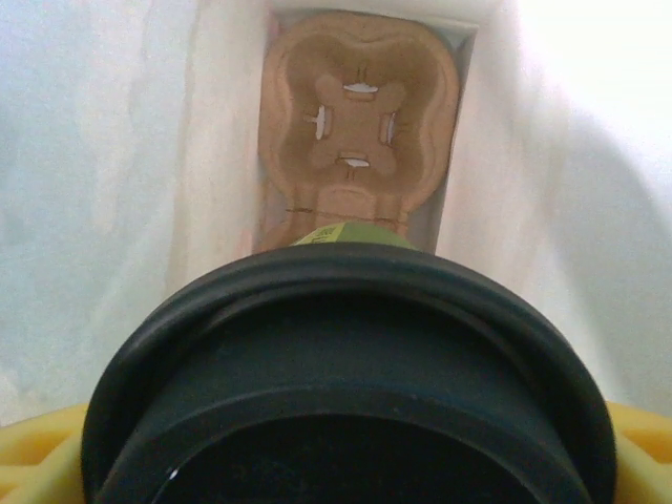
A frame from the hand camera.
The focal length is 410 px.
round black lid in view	Yes.
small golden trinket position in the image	No small golden trinket visible.
